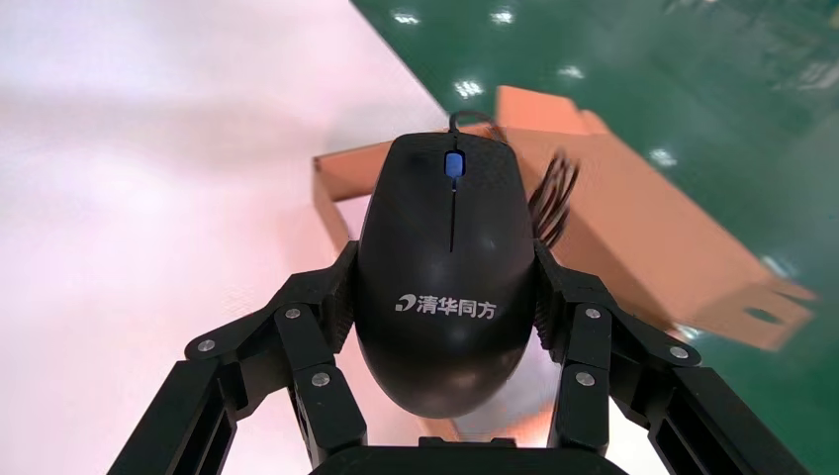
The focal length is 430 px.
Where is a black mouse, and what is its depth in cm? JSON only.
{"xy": [444, 282], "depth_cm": 12.3}
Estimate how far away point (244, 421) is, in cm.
25.0
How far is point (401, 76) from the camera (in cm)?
53.4
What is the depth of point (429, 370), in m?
0.121
